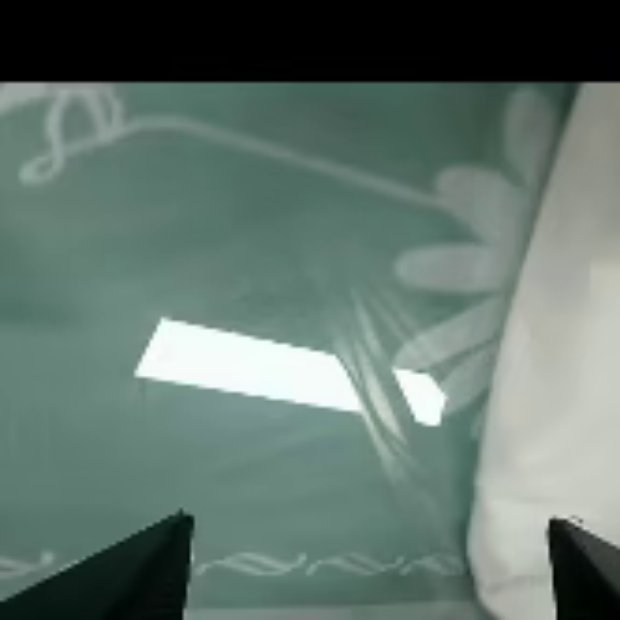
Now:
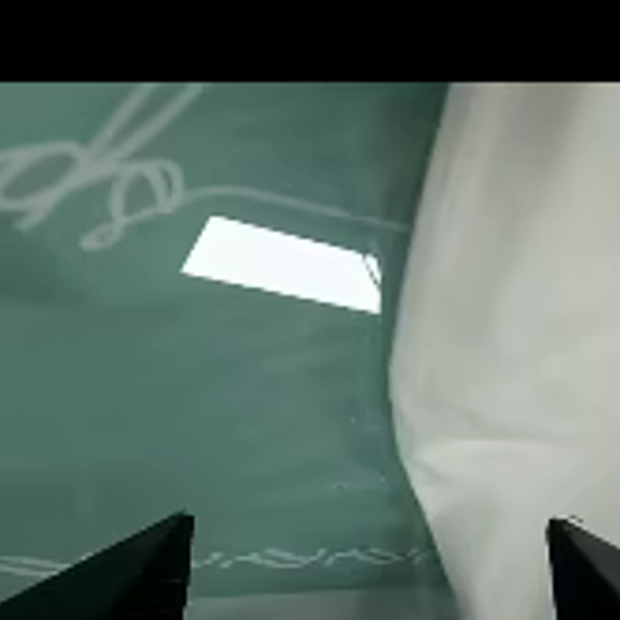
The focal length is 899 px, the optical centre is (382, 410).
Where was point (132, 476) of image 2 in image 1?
[97, 454]
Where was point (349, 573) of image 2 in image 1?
[332, 586]
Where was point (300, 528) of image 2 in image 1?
[280, 527]
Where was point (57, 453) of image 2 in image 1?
[15, 422]
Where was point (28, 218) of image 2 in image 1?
out of view
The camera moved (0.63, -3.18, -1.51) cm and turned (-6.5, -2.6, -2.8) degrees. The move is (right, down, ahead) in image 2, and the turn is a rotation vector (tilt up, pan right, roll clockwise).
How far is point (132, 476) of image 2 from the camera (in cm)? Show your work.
In image 1: (97, 454)
Lens distortion: small
Corrected for the turn = (97, 454) rotated by (6.5, 2.6, 2.8) degrees = (142, 339)
Disparity in y = 339 − 476 = -137 px
Pixels from centre = 339 − 410 = -71 px
Depth = (focal length × move down − pixels from centre × move ahead) / disparity = (899 × (-3.18) − (-71) × (-1.51)) / (-137) = (-2858.82 − 107.21) / (-137) = -2966.03 / (-137) = 21.6 cm
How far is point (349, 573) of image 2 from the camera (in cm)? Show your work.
In image 1: (332, 586)
Lens distortion: small
Corrected for the turn = (332, 586) rotated by (6.5, 2.6, 2.8) degrees = (367, 480)
Disparity in y = 480 − 573 = -93 px
Pixels from centre = 480 − 410 = 70 px
Depth = (focal length × move down − pixels from centre × move ahead) / disparity = (899 × (-3.18) − 70 × (-1.51)) / (-93) = (-2858.82 − (-105.7)) / (-93) = -2753.12 / (-93) = 29.6 cm
